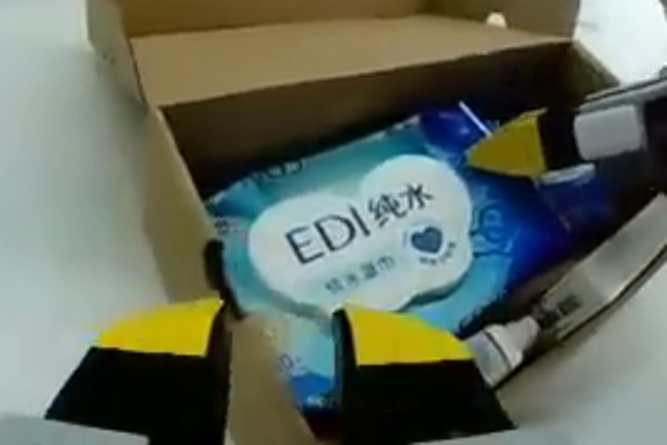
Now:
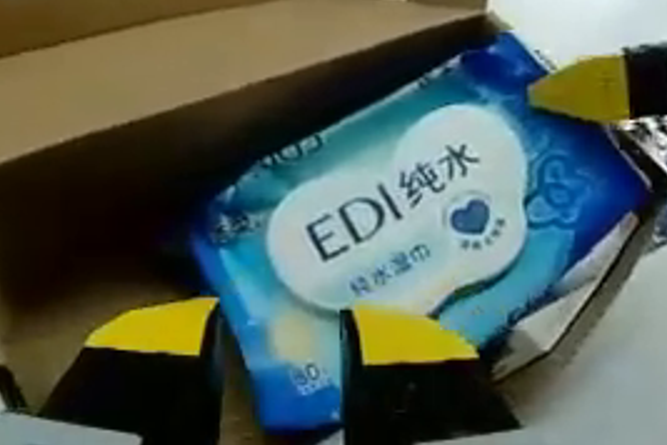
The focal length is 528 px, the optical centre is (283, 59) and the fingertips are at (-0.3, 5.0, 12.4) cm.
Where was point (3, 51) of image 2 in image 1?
[180, 27]
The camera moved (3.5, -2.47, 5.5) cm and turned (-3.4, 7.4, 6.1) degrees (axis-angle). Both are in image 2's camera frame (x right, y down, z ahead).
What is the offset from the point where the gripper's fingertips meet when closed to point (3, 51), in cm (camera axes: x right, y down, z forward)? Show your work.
Match in image 1: (180, 27)
Lens distortion: too large to triangulate
Depth ≈ 27.3 cm
Right of the camera ≈ -16.1 cm
Down from the camera ≈ -0.5 cm
From the fingertips = (right, down, depth) − fingertips = (-16.1, -0.5, 27.3) − (-0.3, 5.0, 12.4) = (-15.8, -5.5, 14.9) cm
Would the fingertips close on that exact spot? no
